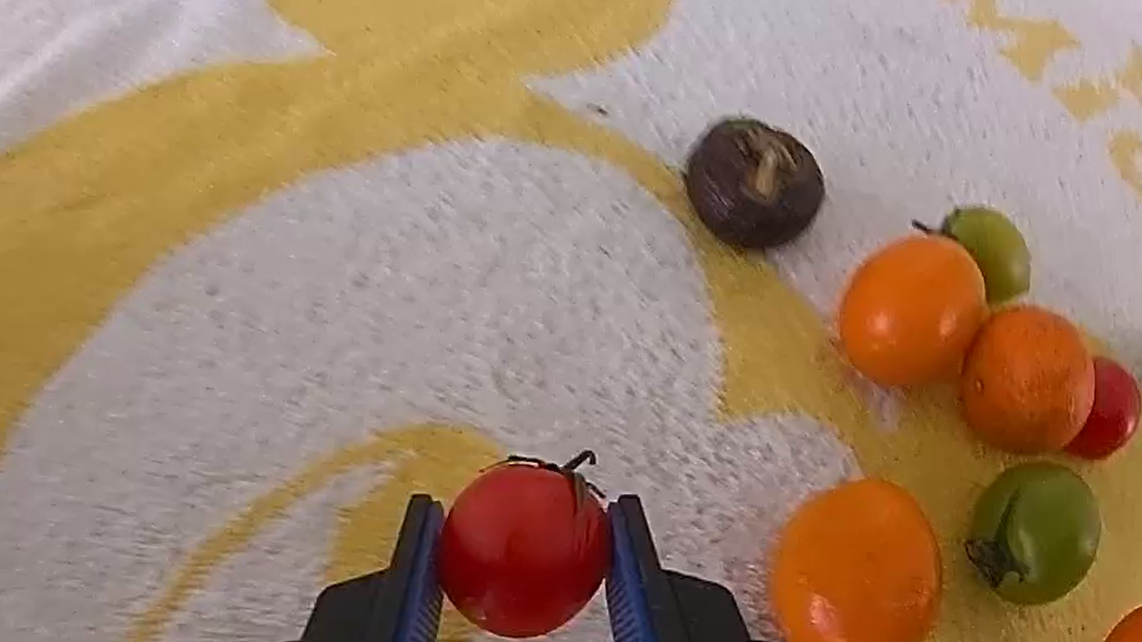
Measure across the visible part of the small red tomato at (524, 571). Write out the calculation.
Real span: about 2.8 cm
Endpoints: (515, 458), (530, 636)
Apparent span = sqrt((530 - 515)^2 + (636 - 458)^2) = 179 px
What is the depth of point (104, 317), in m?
0.180
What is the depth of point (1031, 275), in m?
0.210
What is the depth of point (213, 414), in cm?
17.0
